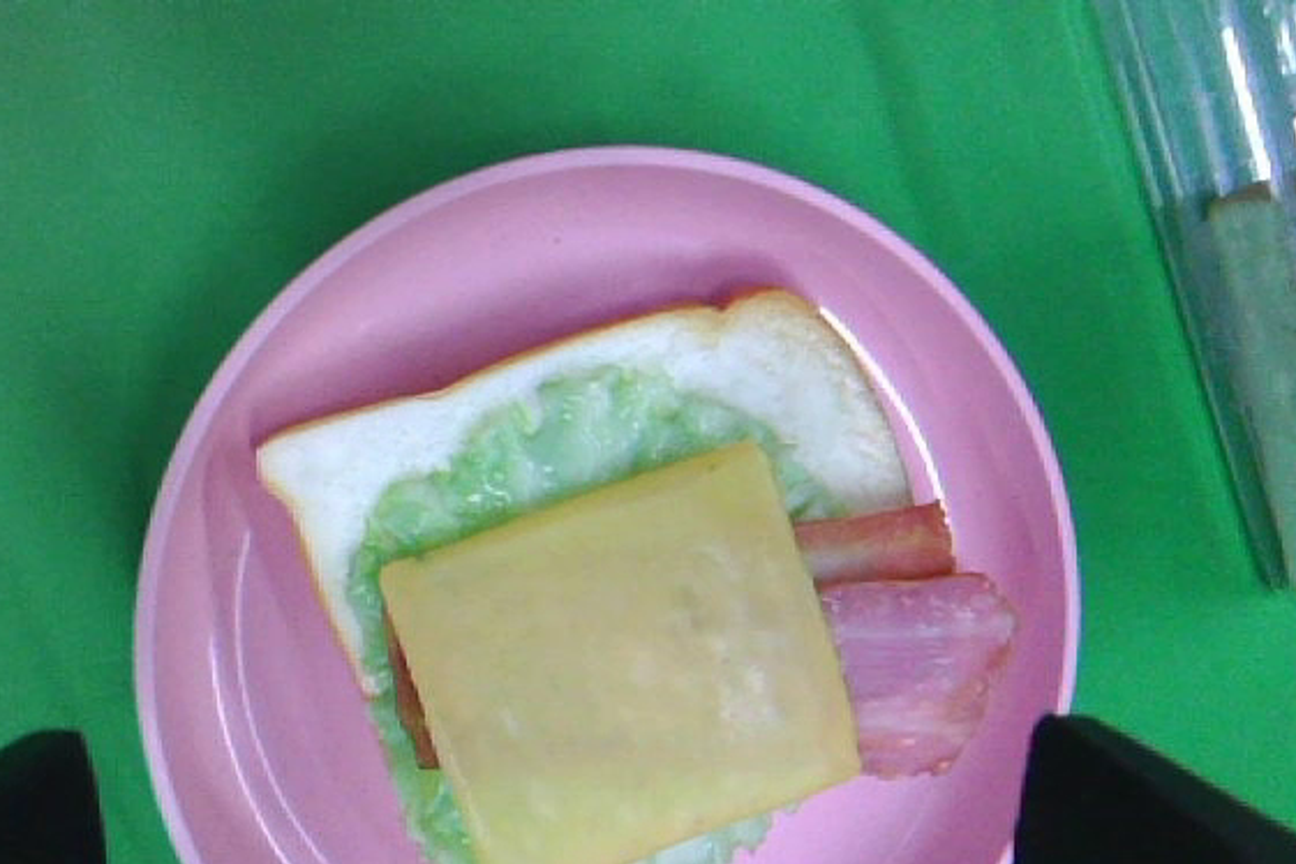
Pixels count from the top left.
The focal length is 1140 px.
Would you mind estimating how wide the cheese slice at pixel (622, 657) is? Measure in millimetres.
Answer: 88 mm
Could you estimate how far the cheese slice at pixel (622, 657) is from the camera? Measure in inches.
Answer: 9.7 in
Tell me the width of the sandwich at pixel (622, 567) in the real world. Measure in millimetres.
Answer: 130 mm
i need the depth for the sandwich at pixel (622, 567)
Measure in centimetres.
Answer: 24.3 cm
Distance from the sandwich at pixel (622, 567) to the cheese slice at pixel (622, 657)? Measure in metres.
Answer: 0.020 m
